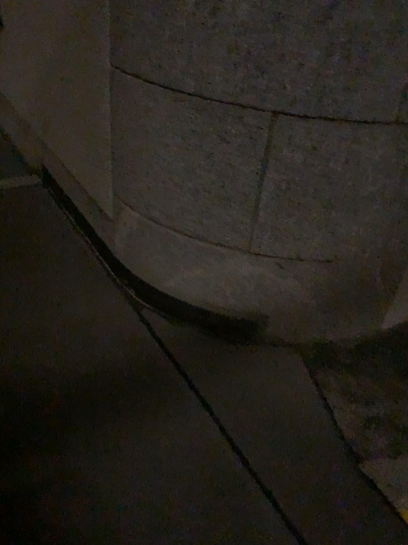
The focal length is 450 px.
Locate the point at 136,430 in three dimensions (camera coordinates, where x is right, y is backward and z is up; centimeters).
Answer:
(-23, -152, -55)

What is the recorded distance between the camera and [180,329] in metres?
1.92

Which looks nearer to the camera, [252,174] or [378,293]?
[252,174]

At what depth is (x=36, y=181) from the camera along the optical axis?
2867mm

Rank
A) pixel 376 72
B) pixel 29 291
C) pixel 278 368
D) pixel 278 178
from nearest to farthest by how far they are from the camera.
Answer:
pixel 376 72, pixel 278 178, pixel 278 368, pixel 29 291

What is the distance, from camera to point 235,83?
1.35m

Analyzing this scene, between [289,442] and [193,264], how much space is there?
0.74 meters

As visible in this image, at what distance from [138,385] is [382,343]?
109 cm

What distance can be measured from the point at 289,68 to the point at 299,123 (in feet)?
0.54

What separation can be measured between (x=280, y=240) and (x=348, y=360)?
0.64 meters

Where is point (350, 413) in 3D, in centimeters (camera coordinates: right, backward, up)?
(55, -166, -54)

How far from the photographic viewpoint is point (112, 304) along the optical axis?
202 cm

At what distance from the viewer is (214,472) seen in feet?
4.67

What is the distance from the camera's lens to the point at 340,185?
4.88 ft

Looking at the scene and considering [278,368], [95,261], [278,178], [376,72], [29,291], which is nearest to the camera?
[376,72]

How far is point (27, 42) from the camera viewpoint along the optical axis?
2.47m

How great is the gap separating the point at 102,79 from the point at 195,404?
1.28m

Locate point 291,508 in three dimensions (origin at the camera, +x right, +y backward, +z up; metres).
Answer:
(0.26, -1.35, -0.72)

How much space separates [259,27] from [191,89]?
28cm

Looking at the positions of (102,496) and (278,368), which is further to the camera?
(278,368)

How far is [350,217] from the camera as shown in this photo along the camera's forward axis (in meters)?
1.57

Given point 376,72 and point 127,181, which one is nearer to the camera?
point 376,72

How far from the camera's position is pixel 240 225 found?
1.61 m
